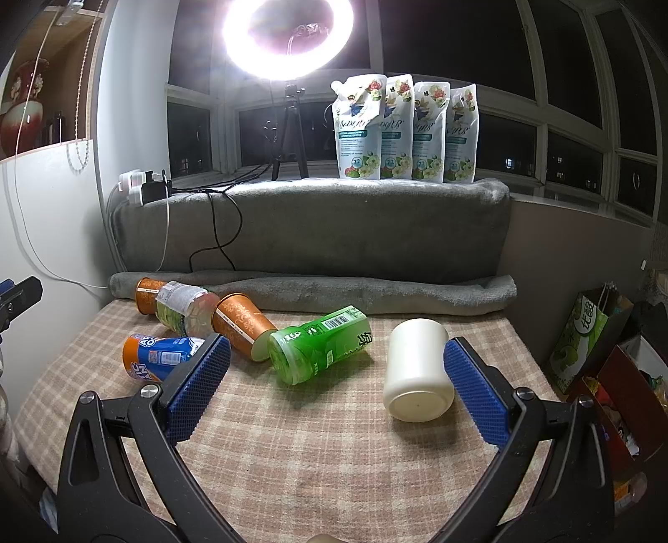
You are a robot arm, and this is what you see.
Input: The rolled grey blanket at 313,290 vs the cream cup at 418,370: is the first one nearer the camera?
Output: no
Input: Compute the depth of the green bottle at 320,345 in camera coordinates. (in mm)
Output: approx. 273mm
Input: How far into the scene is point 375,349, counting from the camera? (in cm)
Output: approx. 33.3cm
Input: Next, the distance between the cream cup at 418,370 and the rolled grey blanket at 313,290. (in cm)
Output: approx. 22.9cm
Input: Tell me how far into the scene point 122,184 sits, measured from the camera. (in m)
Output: approx. 0.383m
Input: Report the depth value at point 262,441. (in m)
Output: approx. 0.205m
